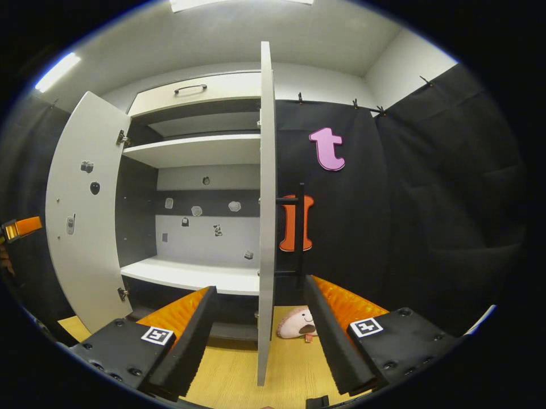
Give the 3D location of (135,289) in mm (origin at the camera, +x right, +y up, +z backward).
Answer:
(-523, -376, -482)

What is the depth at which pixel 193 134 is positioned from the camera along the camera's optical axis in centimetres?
73.0

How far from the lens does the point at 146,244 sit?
24.93 inches

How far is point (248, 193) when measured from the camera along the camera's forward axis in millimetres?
758

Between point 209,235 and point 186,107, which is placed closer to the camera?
point 186,107

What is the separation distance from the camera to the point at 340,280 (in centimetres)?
86.6

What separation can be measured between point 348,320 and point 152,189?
874 millimetres

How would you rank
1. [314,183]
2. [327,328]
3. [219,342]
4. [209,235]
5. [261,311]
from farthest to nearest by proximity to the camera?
[314,183] → [209,235] → [219,342] → [261,311] → [327,328]

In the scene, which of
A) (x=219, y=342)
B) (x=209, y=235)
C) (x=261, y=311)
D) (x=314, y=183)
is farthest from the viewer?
(x=314, y=183)

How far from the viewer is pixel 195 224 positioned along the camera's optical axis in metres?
0.740

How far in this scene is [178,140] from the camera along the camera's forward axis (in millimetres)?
442

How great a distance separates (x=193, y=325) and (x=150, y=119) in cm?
75.8

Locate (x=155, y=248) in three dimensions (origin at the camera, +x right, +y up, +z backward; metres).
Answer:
(-0.548, -0.235, -0.706)

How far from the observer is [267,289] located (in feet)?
0.596

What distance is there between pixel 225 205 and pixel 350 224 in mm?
631

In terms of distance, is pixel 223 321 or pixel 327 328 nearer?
pixel 327 328

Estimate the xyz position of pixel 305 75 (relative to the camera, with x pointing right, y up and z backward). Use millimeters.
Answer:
(363, 1435, -1351)

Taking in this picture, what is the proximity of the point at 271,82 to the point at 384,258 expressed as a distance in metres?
1.046

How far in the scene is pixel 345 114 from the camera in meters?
0.967

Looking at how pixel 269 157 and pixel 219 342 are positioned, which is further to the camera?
pixel 219 342

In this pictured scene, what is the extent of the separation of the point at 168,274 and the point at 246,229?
14.95 inches

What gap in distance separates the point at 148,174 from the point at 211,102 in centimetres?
45.3

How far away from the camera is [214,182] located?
757mm
